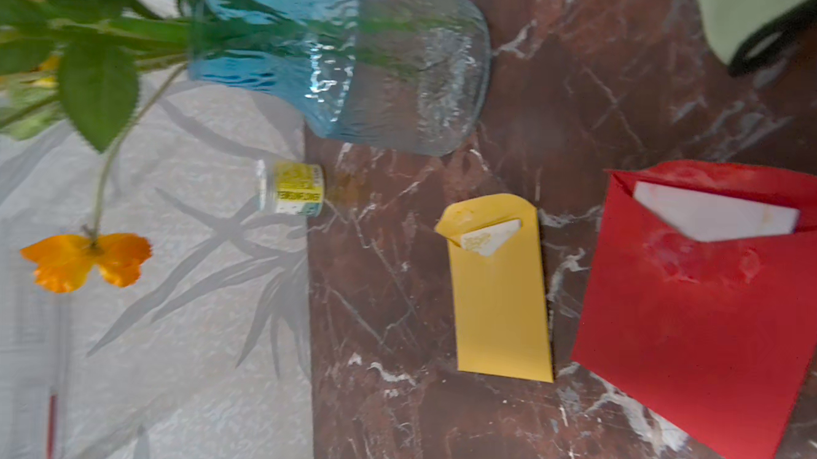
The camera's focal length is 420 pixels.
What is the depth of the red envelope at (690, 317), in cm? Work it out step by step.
Actual span ≈ 12.2 cm
Opposite edges: (655, 411), (749, 165)
Apparent span = √((749 - 655)² + (411 - 165)²) = 263 px
Depth = focal length × actual span / apparent span = 420 × 12.2 / 263 = 19.5 cm
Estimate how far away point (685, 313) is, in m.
0.204
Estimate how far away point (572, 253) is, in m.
0.264
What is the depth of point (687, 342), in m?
0.204
